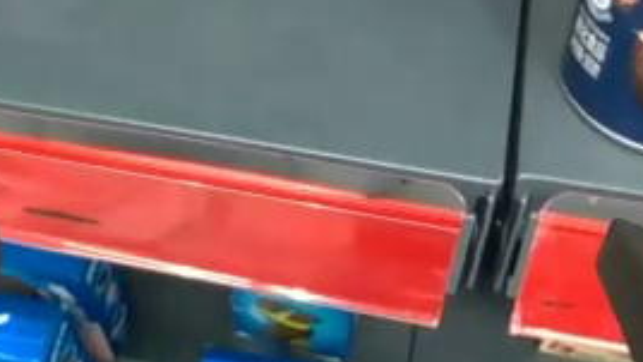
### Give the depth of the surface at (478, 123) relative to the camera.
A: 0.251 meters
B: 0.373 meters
A: 0.251 meters

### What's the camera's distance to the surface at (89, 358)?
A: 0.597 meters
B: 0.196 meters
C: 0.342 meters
A: 0.597 meters

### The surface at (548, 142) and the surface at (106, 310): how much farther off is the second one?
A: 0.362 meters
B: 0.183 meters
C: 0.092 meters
A: 0.362 meters

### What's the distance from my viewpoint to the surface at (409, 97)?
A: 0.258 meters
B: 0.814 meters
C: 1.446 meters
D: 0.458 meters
A: 0.258 meters

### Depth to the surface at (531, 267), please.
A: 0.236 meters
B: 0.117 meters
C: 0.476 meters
A: 0.236 meters

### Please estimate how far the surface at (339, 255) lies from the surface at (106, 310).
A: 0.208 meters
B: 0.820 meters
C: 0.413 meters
C: 0.413 meters

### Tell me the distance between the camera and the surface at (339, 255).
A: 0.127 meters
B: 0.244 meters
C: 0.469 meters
B: 0.244 meters

